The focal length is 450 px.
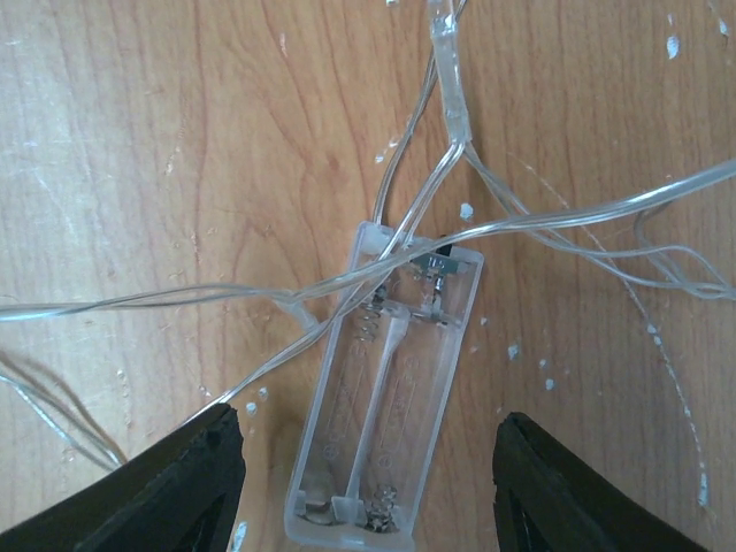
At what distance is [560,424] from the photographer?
5.13 inches

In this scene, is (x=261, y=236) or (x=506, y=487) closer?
(x=506, y=487)

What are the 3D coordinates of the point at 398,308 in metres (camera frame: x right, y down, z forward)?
(0.008, 0.009, 0.119)

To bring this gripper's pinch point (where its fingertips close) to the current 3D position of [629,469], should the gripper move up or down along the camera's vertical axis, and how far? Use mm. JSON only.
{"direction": "down", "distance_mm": 27}

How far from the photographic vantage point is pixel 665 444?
13.7 cm

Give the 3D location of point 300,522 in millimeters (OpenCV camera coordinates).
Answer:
(-17, 62, 112)

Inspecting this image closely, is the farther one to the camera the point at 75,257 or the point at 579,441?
the point at 579,441

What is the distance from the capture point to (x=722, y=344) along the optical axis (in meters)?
0.139

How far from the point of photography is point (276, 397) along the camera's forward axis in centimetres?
11.6

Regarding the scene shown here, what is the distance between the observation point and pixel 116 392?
0.109 metres

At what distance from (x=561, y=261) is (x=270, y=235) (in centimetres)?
8.1

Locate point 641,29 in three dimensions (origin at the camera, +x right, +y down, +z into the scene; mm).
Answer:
(79, -70, 128)

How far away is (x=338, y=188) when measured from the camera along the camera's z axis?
0.116m

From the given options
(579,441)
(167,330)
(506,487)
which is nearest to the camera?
(506,487)

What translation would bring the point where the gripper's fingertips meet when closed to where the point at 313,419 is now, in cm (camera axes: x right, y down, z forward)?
(-1.6, 0.5, 2.2)

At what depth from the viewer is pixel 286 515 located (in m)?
0.112

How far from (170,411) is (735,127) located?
0.180 meters

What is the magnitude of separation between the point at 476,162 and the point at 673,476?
115 millimetres

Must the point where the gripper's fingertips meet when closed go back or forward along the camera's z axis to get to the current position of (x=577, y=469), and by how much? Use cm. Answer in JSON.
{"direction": "back", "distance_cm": 2.8}

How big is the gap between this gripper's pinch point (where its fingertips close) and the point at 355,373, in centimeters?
2.5

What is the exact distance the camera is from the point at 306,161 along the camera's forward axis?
114mm

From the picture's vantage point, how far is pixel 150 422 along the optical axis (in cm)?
11.1

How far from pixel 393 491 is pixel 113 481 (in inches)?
3.16

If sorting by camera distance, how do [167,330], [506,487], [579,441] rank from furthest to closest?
[579,441], [167,330], [506,487]

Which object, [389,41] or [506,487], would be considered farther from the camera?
[389,41]

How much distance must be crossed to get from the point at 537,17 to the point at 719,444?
0.141m

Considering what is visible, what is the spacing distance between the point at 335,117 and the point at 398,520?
108 mm
